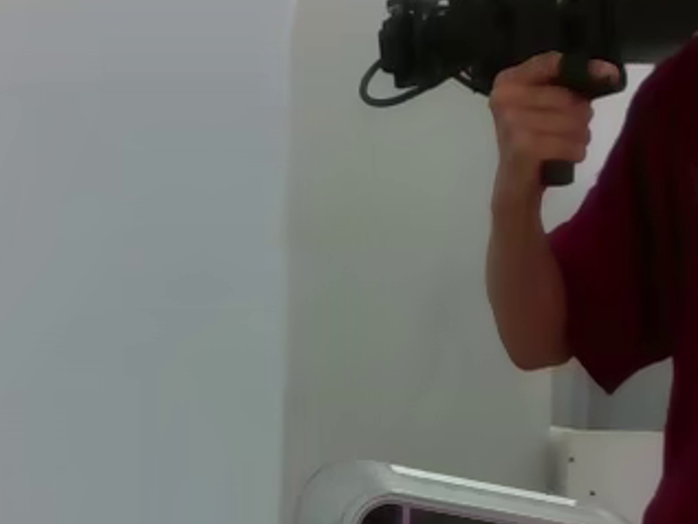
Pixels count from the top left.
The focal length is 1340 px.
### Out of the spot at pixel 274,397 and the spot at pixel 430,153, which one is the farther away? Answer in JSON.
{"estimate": "spot at pixel 430,153"}

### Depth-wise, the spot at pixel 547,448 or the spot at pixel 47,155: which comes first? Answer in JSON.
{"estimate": "spot at pixel 47,155"}

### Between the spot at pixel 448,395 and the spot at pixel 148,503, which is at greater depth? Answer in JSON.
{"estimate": "spot at pixel 448,395"}

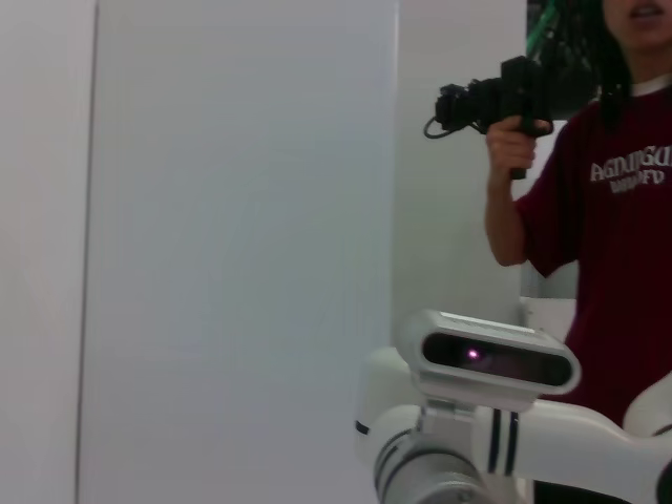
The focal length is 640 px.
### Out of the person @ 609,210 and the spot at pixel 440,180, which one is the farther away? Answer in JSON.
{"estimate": "spot at pixel 440,180"}

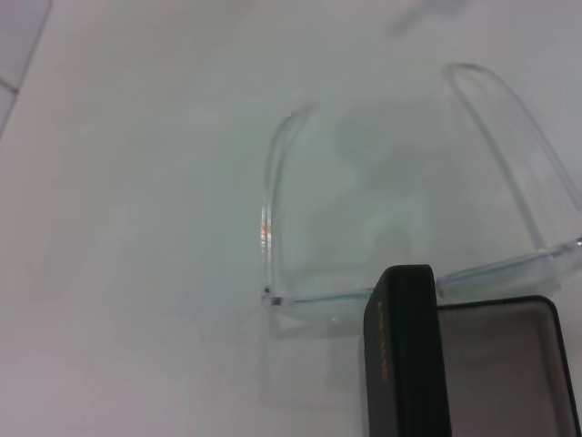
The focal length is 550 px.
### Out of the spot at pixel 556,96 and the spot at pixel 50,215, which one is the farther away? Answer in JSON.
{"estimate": "spot at pixel 50,215"}

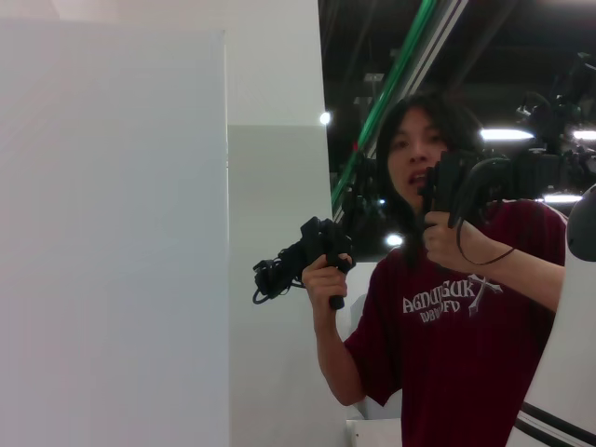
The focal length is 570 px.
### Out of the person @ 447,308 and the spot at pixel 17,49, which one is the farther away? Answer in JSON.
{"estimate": "person @ 447,308"}

